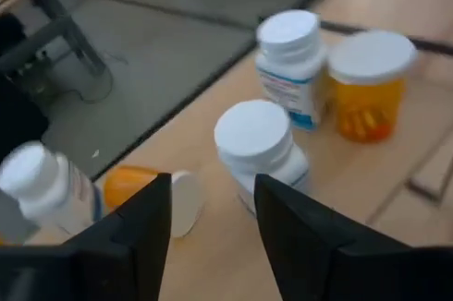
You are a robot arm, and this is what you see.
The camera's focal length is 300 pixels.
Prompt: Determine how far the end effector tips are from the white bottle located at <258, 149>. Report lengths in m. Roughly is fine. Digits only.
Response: 0.04

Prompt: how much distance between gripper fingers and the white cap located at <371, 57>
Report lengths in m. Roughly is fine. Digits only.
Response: 0.14

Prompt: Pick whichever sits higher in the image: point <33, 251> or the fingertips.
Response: the fingertips

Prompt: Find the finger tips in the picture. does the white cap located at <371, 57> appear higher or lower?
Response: higher

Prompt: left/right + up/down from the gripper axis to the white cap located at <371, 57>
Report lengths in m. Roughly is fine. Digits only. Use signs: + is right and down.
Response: [0.10, -0.04]

